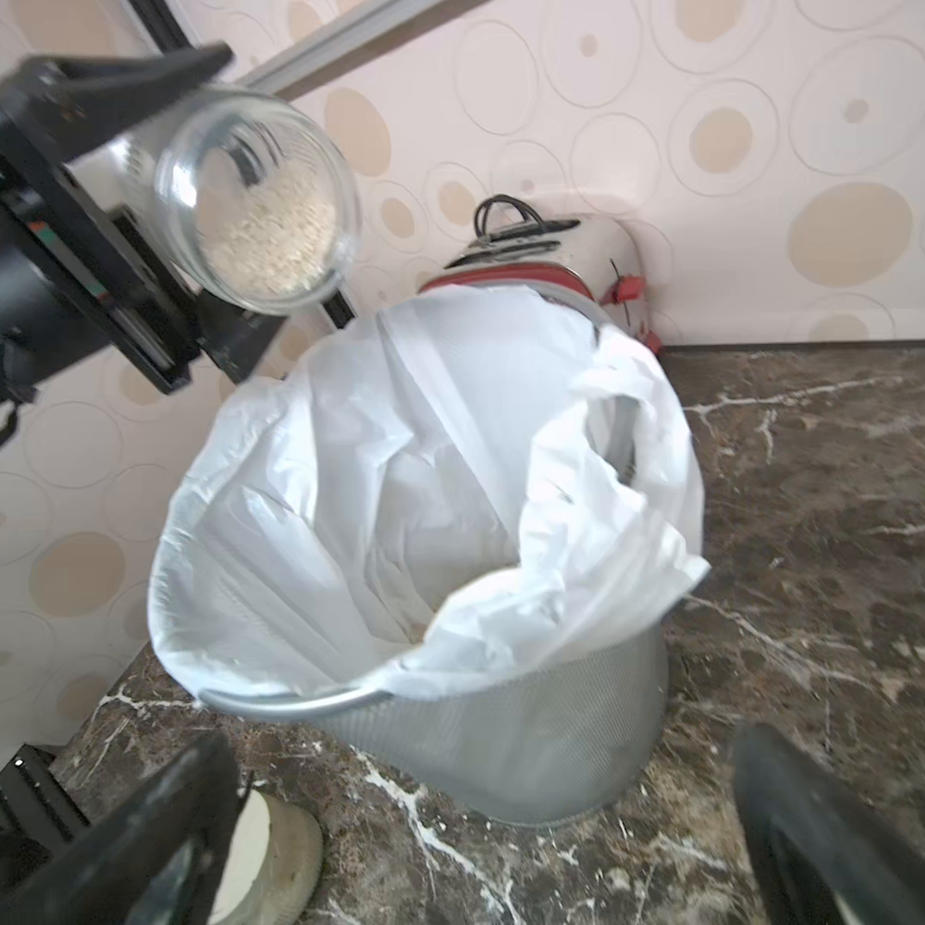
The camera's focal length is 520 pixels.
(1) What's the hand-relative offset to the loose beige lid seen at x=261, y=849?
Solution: Left: 0.162 m / down: 0.309 m / forward: 0.151 m
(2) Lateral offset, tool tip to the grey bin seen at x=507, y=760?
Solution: Right: 0.011 m
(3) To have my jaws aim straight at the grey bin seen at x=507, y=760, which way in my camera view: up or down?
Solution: Down
